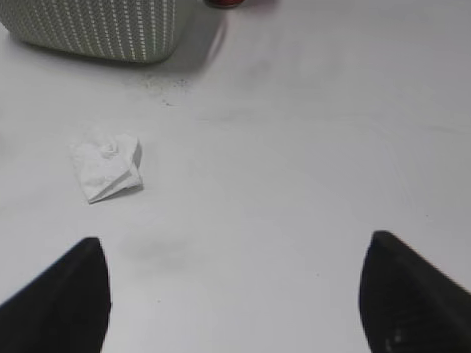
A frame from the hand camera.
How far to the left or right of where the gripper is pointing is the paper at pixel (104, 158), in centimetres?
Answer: Left 10.5 centimetres.
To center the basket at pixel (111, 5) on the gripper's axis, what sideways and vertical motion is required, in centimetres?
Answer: Left 9.9 centimetres, then up 3.0 centimetres.
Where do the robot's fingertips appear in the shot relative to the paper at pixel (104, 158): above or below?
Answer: Below.
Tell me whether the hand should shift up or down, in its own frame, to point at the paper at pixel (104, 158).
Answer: Down.
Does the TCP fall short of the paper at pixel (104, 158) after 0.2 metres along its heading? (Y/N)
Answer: Y.
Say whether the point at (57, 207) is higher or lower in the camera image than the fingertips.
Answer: Higher.
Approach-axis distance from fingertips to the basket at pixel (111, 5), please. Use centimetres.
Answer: 33.2 centimetres.
